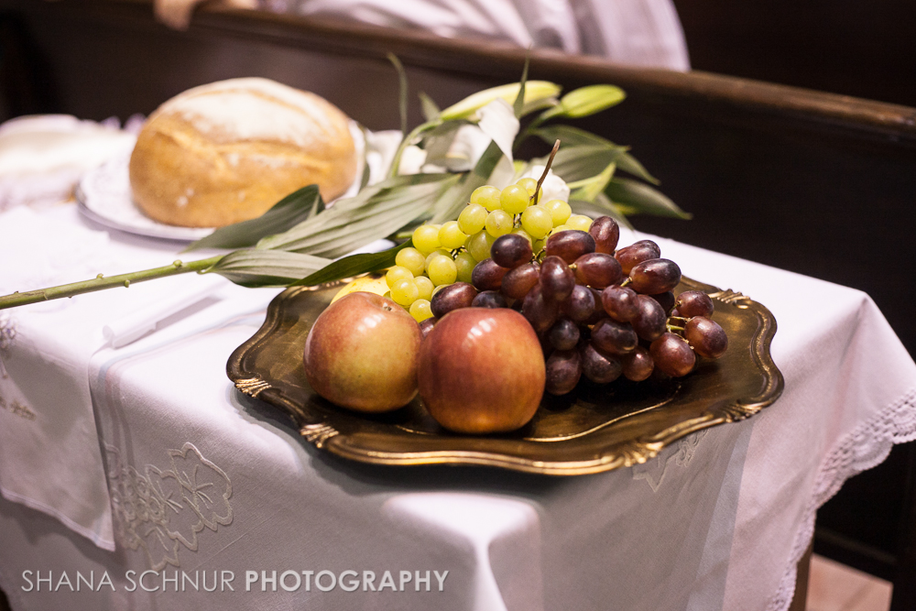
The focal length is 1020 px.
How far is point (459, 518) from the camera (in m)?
0.52
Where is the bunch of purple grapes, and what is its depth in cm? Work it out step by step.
Position in the image: (594, 304)
Opposite edges: (442, 288), (725, 340)
Apparent size = sqrt((725 - 442)^2 + (340 - 288)^2) = 288 px
True size: about 16.7 cm
Distance = focal length * true size / apparent size = 1020 * 16.7 / 288 = 59.1 cm
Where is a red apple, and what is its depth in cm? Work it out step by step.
Position in the image: (482, 371)
Opposite edges: (476, 432), (486, 308)
Apparent size = sqrt((486 - 476)^2 + (432 - 308)^2) = 124 px
True size: about 6.7 cm
Distance = focal length * true size / apparent size = 1020 * 6.7 / 124 = 55.1 cm
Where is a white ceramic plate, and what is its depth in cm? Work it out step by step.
Position in the image: (128, 217)
Opposite edges: (79, 209), (362, 168)
Apparent size = sqrt((362 - 79)^2 + (209 - 168)^2) = 286 px
True size: about 26.8 cm
Distance = focal length * true size / apparent size = 1020 * 26.8 / 286 = 95.6 cm
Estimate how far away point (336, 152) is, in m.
0.99
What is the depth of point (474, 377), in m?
0.54
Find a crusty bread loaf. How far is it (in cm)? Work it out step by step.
Position in the image: (238, 153)
Opposite edges: (130, 173), (348, 131)
Apparent size = sqrt((348 - 130)^2 + (173 - 131)^2) = 222 px
True size: about 20.4 cm
Distance = focal length * true size / apparent size = 1020 * 20.4 / 222 = 93.7 cm
